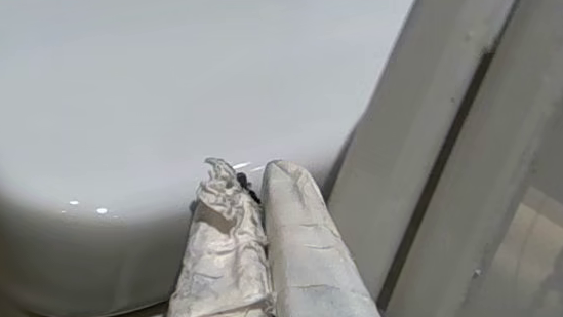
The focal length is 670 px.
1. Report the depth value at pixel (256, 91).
Relative to the camera, pixel (256, 91) sits at a depth of 151 millimetres.
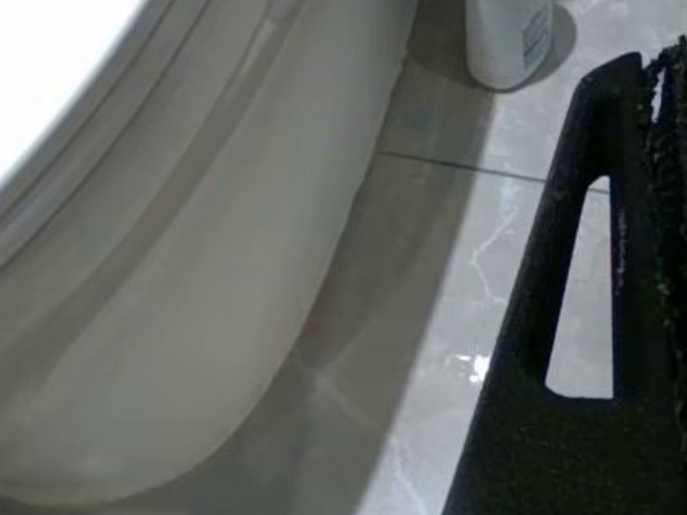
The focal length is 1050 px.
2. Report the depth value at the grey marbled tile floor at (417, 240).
Relative to the camera, the grey marbled tile floor at (417, 240) sits at a depth of 779 millimetres.
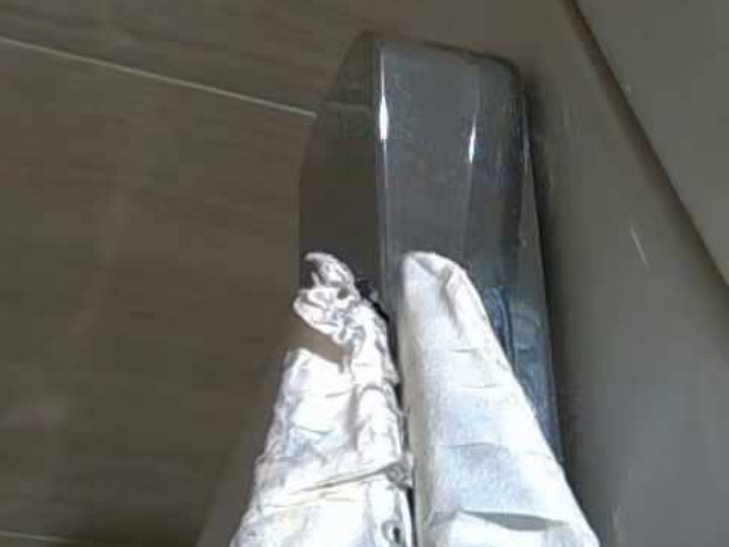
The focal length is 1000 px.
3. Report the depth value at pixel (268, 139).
Relative to the camera, pixel (268, 139) sits at a depth of 367 millimetres.
